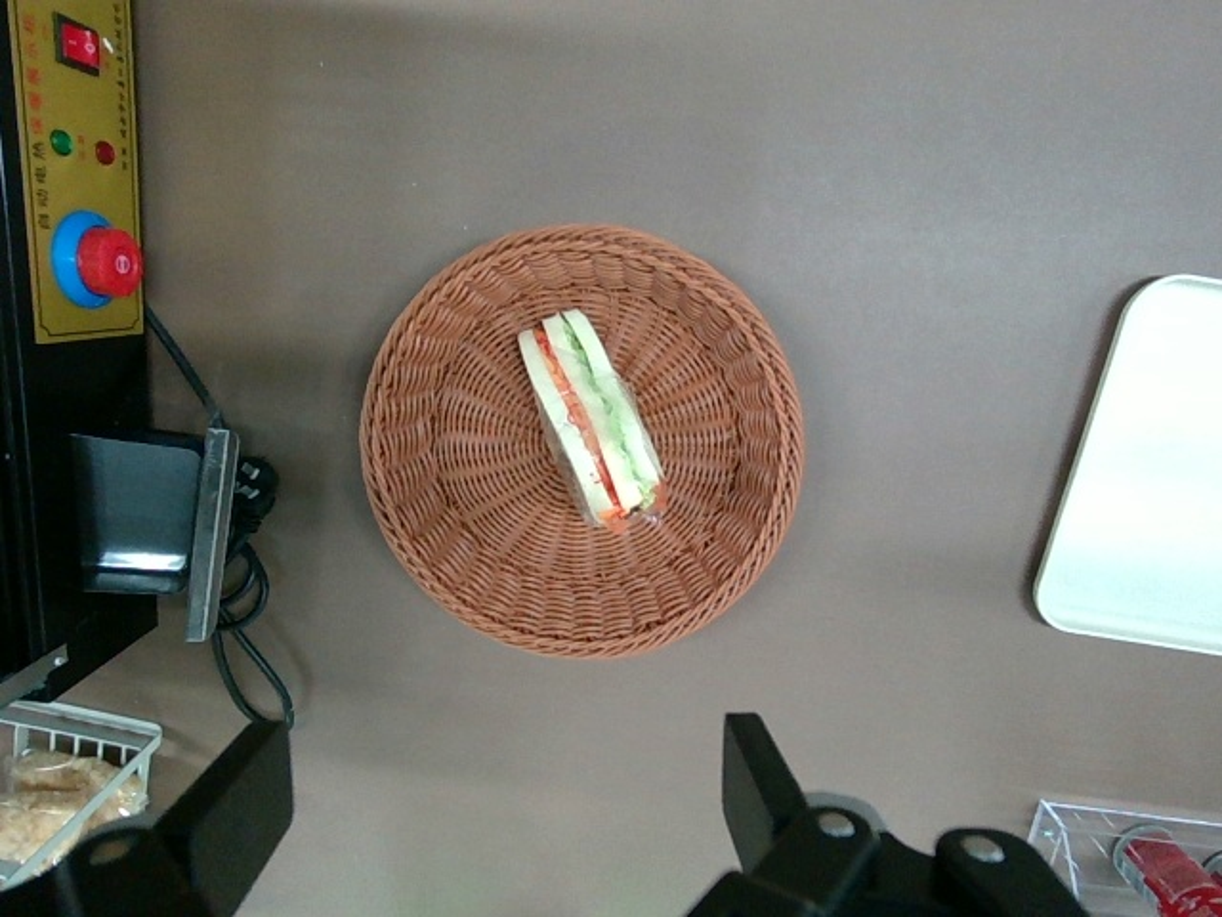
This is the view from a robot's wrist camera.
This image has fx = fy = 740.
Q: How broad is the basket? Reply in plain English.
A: Around 0.294 meters, I'd say.
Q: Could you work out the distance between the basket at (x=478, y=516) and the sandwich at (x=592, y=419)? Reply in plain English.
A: Approximately 0.152 meters.
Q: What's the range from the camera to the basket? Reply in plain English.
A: Roughly 0.550 meters from the viewpoint.
